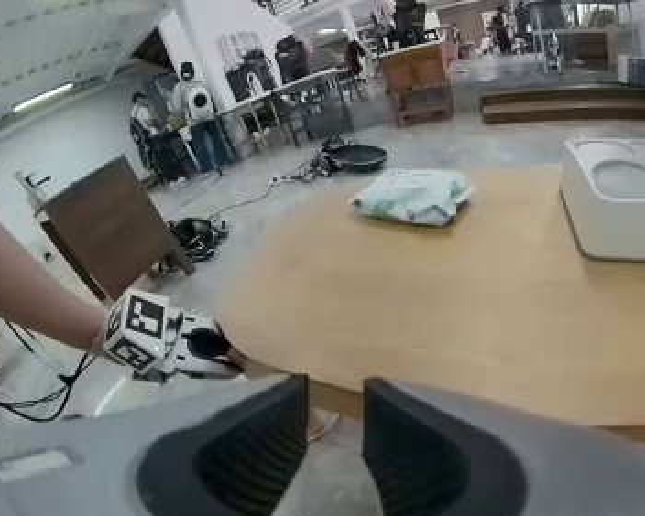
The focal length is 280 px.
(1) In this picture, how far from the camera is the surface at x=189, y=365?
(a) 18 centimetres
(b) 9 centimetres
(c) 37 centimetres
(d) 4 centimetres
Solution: c
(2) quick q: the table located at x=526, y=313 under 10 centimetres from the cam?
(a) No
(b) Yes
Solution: a
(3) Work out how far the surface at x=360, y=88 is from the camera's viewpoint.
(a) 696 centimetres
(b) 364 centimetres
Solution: b
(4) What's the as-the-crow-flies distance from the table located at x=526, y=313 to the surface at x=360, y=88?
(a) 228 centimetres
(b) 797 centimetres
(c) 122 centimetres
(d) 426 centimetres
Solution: d
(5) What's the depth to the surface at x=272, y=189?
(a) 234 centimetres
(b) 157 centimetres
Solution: a
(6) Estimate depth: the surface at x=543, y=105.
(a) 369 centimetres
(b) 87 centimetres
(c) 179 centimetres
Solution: c
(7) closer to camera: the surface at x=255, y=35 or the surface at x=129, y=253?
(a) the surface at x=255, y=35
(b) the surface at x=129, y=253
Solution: b
